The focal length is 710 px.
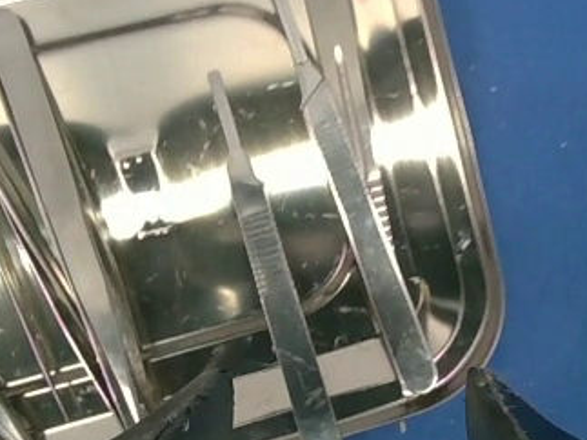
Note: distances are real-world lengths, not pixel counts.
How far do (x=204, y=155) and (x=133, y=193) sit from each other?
0.023 m

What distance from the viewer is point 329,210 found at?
0.210m

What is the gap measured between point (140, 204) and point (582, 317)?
137mm

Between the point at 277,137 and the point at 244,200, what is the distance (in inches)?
0.81

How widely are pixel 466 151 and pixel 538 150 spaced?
0.93 inches

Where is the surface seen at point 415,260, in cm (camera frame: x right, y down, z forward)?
(3.7, 1.2, 21.0)

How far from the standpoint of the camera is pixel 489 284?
208 mm

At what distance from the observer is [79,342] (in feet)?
0.687

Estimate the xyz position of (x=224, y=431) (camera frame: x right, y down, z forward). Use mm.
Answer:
(-13, 41, 139)

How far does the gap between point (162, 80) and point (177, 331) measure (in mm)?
71

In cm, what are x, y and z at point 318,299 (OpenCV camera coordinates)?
(0.8, 2.4, 21.0)

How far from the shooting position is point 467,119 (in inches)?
8.27

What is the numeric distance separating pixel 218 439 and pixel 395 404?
8.8 centimetres

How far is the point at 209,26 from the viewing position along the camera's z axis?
208mm

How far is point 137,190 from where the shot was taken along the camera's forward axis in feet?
0.686

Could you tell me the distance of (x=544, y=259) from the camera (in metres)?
0.211

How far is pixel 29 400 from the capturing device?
21.0 centimetres

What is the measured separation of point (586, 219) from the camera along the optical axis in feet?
0.690
